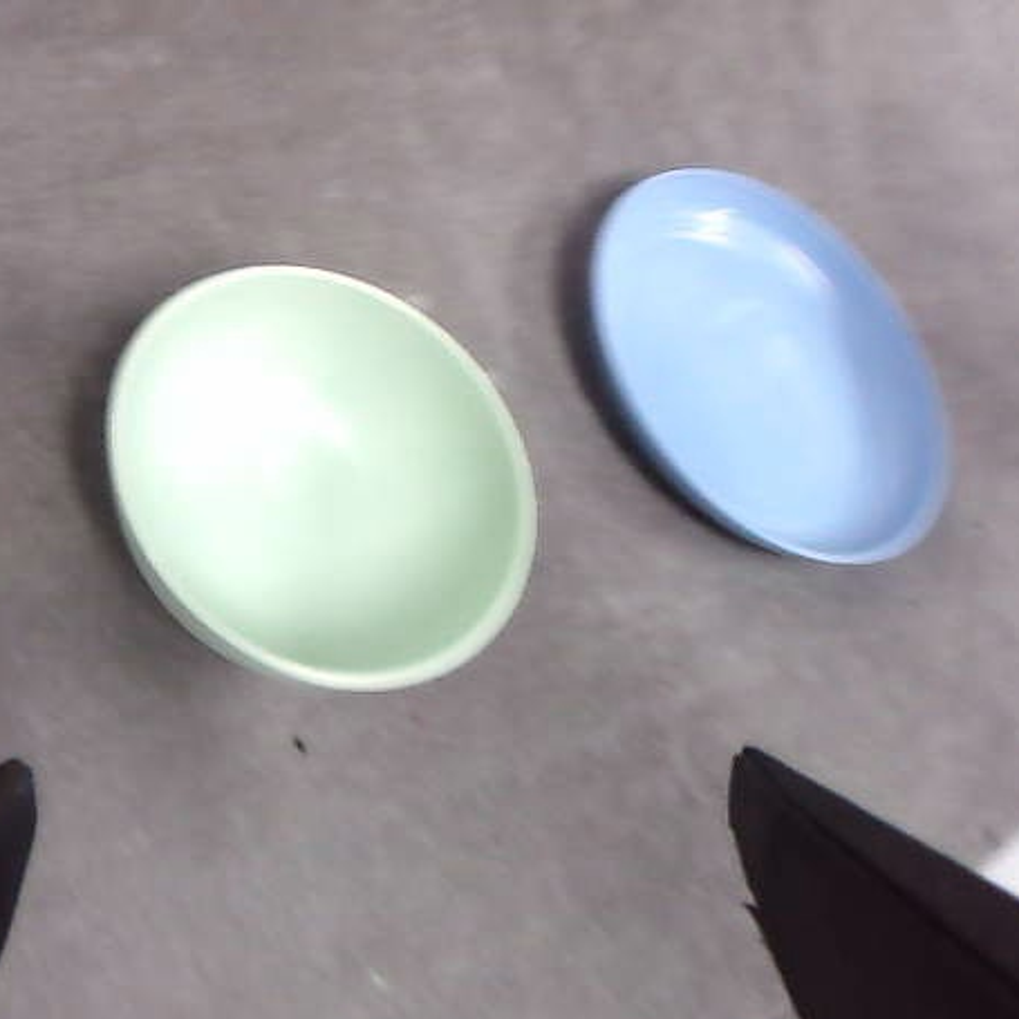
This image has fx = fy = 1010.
6.4 cm of clearance, enough for the bowl? Yes or no?
no
I need the actual distance from the bowl @ column 323, row 473 to the plate @ column 767, row 361, not the on-screen one. No need to be exact.
Just about 26 cm.
When you look at this photo, can you tell me which of the two, the plate or the bowl, is positioned farther away from the camera that took it?
The farther one is the plate.
